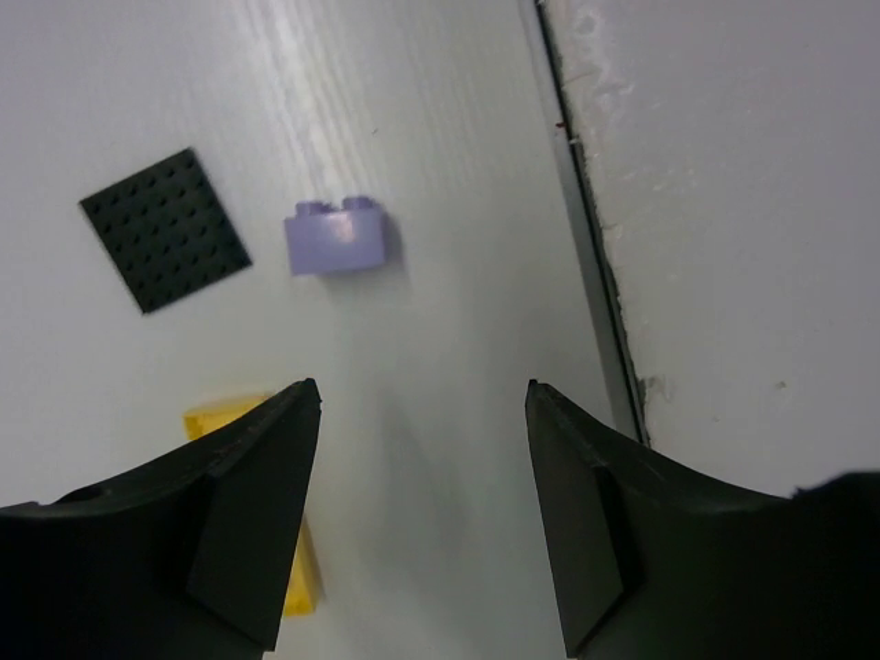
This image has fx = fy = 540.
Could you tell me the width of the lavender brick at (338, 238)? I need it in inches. 0.8 in
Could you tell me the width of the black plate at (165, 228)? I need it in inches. 1.9 in
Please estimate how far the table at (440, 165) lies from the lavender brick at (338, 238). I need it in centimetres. 5.4 cm
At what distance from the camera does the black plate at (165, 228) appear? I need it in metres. 0.203 m
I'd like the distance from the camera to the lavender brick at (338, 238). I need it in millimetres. 177 mm
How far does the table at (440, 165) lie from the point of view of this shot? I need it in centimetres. 20.4 cm
